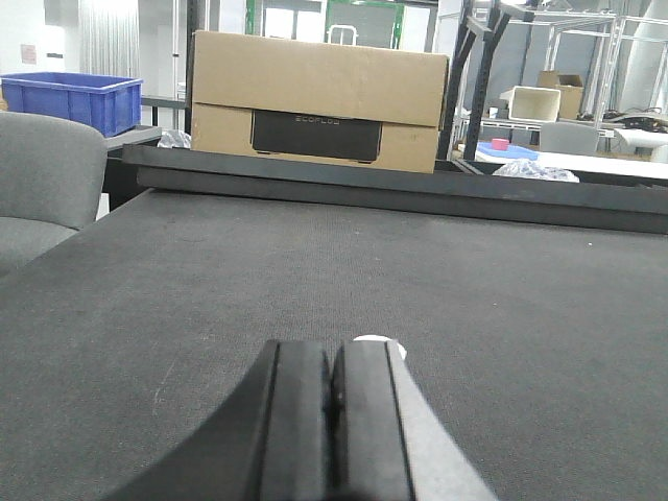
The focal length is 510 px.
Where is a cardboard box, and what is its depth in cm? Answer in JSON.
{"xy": [318, 98], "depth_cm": 93.5}
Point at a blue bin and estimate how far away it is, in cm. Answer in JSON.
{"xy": [73, 98], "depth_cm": 146.6}
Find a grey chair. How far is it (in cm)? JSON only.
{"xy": [41, 176], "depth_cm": 116.8}
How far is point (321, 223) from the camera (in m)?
0.846
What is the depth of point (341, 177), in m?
0.942
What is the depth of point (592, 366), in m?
0.484
